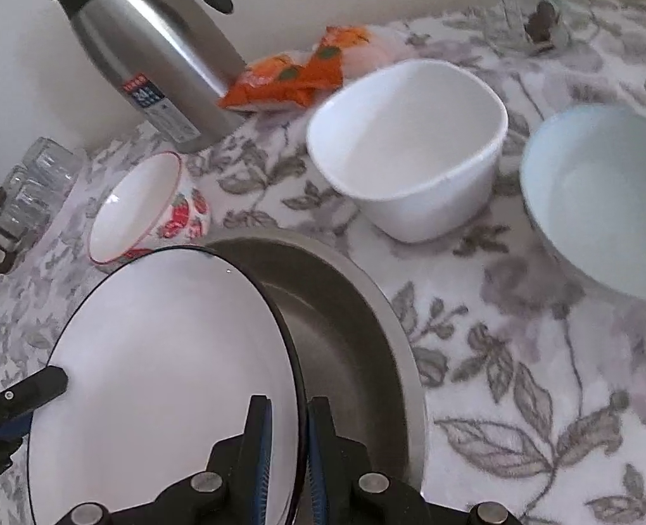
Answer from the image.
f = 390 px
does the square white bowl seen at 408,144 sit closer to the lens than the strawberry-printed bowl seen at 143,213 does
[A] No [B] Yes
B
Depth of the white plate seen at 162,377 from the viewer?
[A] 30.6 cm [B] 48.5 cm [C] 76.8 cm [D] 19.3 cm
D
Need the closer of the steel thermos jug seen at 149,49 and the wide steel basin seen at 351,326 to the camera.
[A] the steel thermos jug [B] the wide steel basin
B
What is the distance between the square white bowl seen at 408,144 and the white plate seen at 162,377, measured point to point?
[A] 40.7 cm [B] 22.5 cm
B
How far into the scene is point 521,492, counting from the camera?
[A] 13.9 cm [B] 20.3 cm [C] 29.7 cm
A
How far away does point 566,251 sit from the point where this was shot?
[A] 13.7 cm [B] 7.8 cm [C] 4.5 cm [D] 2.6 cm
A
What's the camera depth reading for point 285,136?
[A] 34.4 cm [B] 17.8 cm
A
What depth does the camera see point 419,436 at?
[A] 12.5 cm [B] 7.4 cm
A
